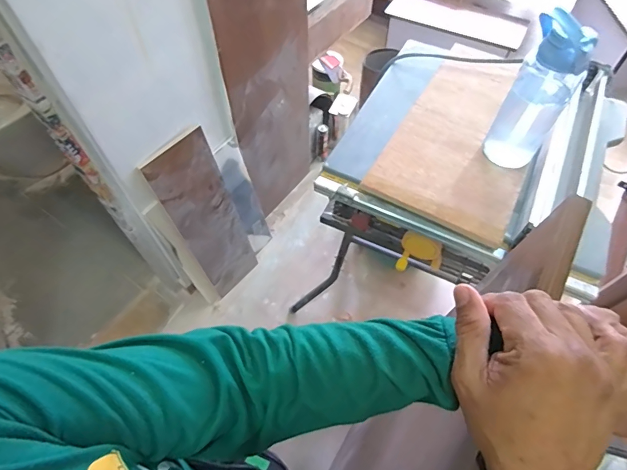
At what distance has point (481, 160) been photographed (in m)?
0.888

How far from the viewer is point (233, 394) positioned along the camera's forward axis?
346 millimetres

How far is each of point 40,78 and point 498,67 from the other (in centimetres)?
107.9

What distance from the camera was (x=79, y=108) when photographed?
87.2 centimetres

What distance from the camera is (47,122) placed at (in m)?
0.865

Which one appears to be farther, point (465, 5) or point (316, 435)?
point (465, 5)

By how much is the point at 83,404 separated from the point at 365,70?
6.822 feet

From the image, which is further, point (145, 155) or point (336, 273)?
point (336, 273)

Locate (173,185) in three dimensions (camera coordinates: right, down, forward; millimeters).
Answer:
(-418, -148, 1174)

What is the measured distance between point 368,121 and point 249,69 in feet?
1.559

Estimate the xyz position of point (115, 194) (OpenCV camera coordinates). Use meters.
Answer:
(-0.555, -0.113, 1.098)

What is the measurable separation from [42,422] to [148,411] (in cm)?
6.9

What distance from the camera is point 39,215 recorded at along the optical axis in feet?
6.258

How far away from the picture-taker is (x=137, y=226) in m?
1.233

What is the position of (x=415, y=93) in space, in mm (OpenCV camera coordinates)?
(263, -367, 1028)

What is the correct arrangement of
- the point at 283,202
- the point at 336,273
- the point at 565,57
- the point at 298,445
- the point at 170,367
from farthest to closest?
the point at 283,202, the point at 336,273, the point at 298,445, the point at 565,57, the point at 170,367

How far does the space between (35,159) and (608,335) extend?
2.442 metres

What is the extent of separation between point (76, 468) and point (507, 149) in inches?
35.58

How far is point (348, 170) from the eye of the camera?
0.902 meters

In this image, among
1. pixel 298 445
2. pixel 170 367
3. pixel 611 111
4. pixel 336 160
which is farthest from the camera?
pixel 298 445

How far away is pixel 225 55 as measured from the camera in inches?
43.67

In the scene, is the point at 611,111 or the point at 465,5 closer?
the point at 611,111

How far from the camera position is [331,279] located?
1501 millimetres
